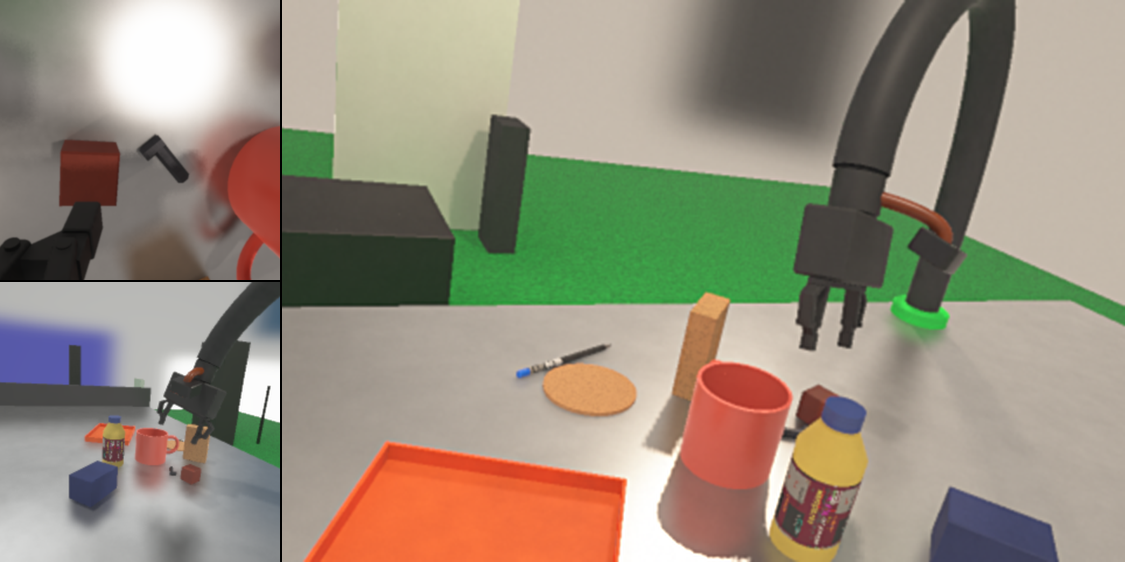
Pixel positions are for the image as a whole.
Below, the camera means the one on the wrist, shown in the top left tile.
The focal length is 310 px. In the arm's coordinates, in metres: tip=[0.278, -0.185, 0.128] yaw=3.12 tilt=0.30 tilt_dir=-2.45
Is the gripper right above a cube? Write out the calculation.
Cube: at (89, 172)
Spot straight below the gripper: (163, 154)
Error right in the picture ≈ -0.047 m
Error up in the picture ≈ -0.002 m
Picture right, in the arm's axes = (cos(yaw), sin(yaw)) = (cos(3.12), sin(3.12)) = (-1.000, 0.022)
Picture up, in the arm's axes = (-sin(yaw), cos(yaw)) = (-0.022, -1.000)
Move = error right · picture right + error up · picture up = -0.047 · (-1.000, 0.022) + (-0.002) · (-0.022, -1.000) = (0.047, 0.001) m
New position = tip + move = (0.278, -0.185) + (0.047, 0.001) = (0.325, -0.184) m
Length of the move = √(0.047² + 0.001²) = 0.047 m
Lined up (within 0.02 m)? 0.047 ≥ 0.02, so no
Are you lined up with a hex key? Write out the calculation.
Hex key: at (165, 158)
Spot straight below the gripper: (163, 154)
Error right in the picture ≈ 0.001 m
Error up in the picture ≈ -0.003 m
Picture right, in the arm's axes = (cos(yaw), sin(yaw)) = (cos(3.12), sin(3.12)) = (-1.000, 0.022)
Picture up, in the arm's axes = (-sin(yaw), cos(yaw)) = (-0.022, -1.000)
Move = error right · picture right + error up · picture up = 0.001 · (-1.000, 0.022) + (-0.003) · (-0.022, -1.000) = (-0.001, 0.003) m
New position = tip + move = (0.278, -0.185) + (-0.001, 0.003) = (0.277, -0.182) m
Length of the move = √((-0.001)² + 0.003²) = 0.003 m
Lined up (within 0.02 m)? 0.003 < 0.02, so yes
